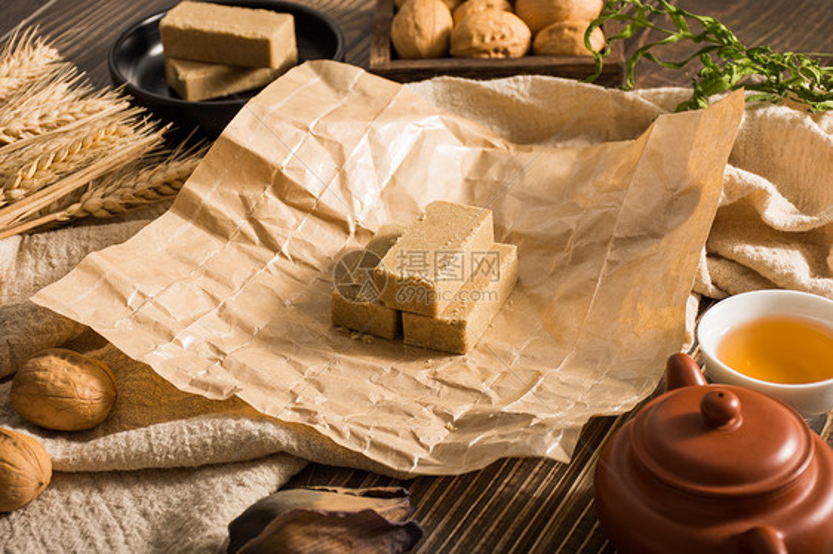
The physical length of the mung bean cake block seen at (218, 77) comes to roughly 7.1 cm.
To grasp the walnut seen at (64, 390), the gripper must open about 4.2 cm.
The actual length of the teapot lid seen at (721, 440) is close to 6.3 cm.
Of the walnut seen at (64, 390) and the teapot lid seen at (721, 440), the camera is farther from the walnut.
